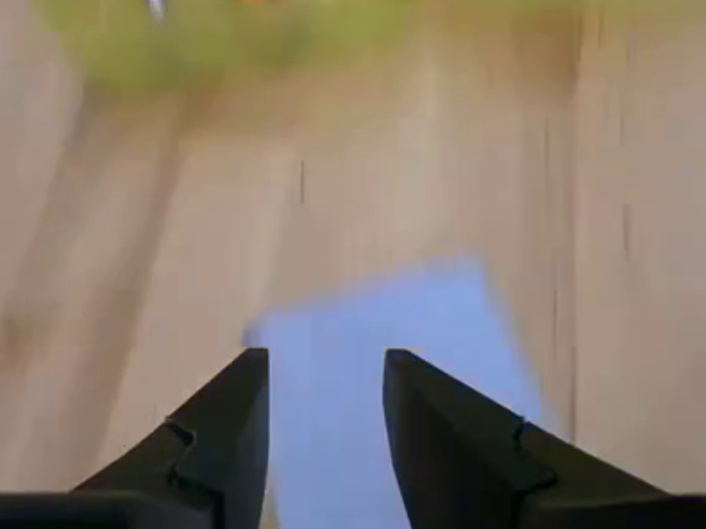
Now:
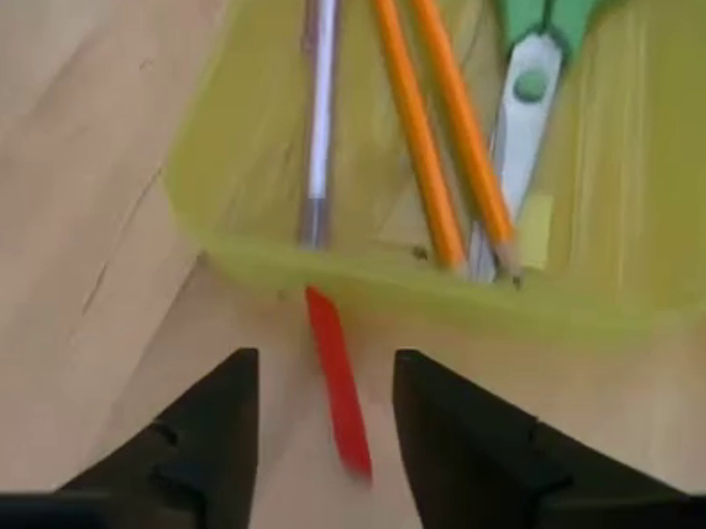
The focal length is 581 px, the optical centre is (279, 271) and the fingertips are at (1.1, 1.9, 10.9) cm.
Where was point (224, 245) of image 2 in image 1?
[103, 50]
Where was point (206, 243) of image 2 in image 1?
[90, 65]
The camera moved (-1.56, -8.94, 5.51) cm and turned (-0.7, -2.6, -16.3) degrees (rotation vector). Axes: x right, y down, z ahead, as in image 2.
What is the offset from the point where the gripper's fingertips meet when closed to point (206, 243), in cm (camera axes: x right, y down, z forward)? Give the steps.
Match in image 1: (90, 65)
Lens distortion: small
Corrected for the turn = (90, 65) rotated by (0.7, 2.6, 16.3) degrees = (183, 19)
Shift in y = 19 - 243 = -224 px
Pixels from centre = 19 - 271 = -252 px
Depth = (focal length × move down - pixels from centre × move ahead) / shift = (581 × (-8.94) - (-252) × 5.51) / (-224) = (-5194.14 - (-1388.52)) / (-224) = -3805.62 / (-224) = 17.0 cm
Right of the camera = (x - centre x) × depth / focal length = (206 - 279) × 17.0 / 581 = -2.1 cm
Down from the camera = (y - centre y) × depth / focal length = (243 - 271) × 17.0 / 581 = -0.8 cm
Offset = (right, down, depth) - fingertips = (-2.1, -0.8, 17.0) - (1.1, 1.9, 10.9) = (-3.2, -2.7, 6.1) cm
Is that point where the fingertips would close? no
